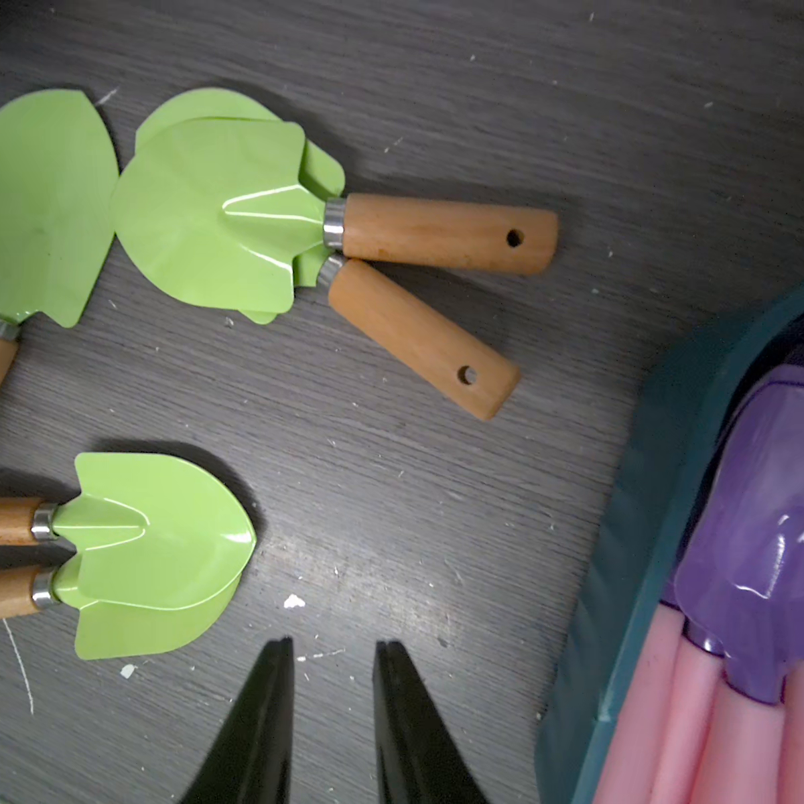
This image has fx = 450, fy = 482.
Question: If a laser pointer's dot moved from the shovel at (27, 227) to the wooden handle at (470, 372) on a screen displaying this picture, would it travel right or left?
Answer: right

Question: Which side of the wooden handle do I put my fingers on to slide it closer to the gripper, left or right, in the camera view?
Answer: right

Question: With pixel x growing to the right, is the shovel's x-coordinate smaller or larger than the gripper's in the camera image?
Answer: smaller

